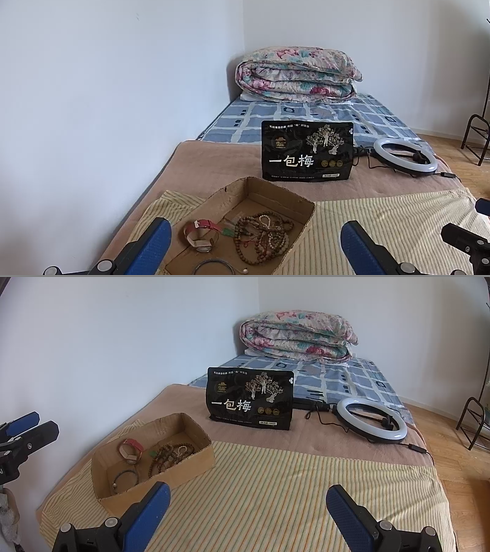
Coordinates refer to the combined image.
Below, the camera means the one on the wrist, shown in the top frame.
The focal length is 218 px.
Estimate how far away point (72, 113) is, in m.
0.27
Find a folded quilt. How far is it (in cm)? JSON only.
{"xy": [297, 80], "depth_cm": 116.9}
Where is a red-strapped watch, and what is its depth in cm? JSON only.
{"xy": [202, 236], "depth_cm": 38.0}
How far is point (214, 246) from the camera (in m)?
0.36
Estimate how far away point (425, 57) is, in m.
1.26
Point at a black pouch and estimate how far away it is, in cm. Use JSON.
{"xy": [307, 157], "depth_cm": 52.6}
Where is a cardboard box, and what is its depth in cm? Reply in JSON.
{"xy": [290, 198], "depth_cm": 40.8}
